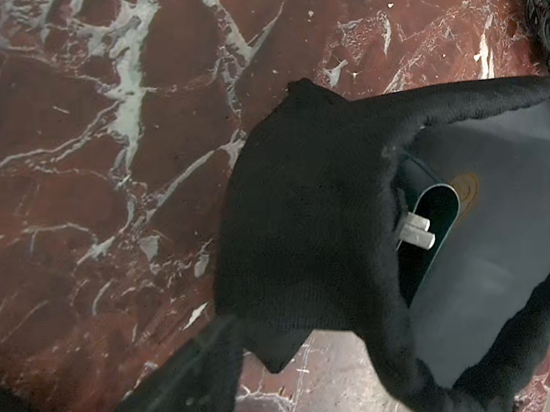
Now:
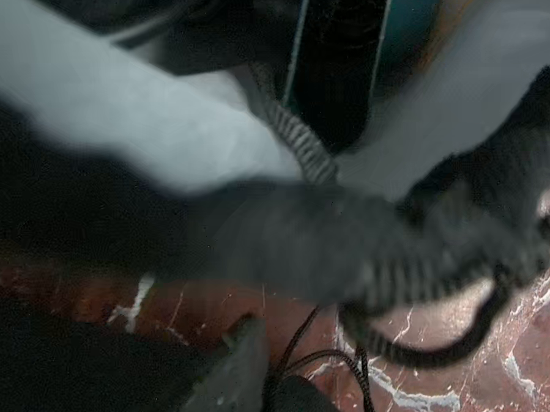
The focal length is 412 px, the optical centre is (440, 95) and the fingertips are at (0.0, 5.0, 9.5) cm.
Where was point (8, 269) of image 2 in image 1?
[13, 372]
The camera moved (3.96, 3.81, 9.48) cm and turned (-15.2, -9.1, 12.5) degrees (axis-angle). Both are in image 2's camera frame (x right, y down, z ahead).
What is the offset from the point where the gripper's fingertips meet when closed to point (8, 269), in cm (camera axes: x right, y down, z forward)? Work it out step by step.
Same point in image 1: (13, 372)
Lens distortion: small
Corrected for the turn = (13, 372) rotated by (15.2, 9.1, -12.5) degrees = (214, 270)
Shift in x = 214 − 8 = 206 px
Pixels from centre = 214 − 440 = -226 px
Depth = (focal length × move right − pixels from centre × move ahead) / shift = (412 × 3.96 − (-226) × 9.48) / 206 = (1631.52 − (-2142.48)) / 206 = 3774 / 206 = 18.3 cm
Right of the camera ≈ -19.3 cm
Down from the camera ≈ 7.3 cm
Offset = (right, down, depth) − fingertips = (-19.3, 7.3, 18.3) − (0.0, 5.0, 9.5) = (-19.3, 2.3, 8.8) cm
Between the fingers? no
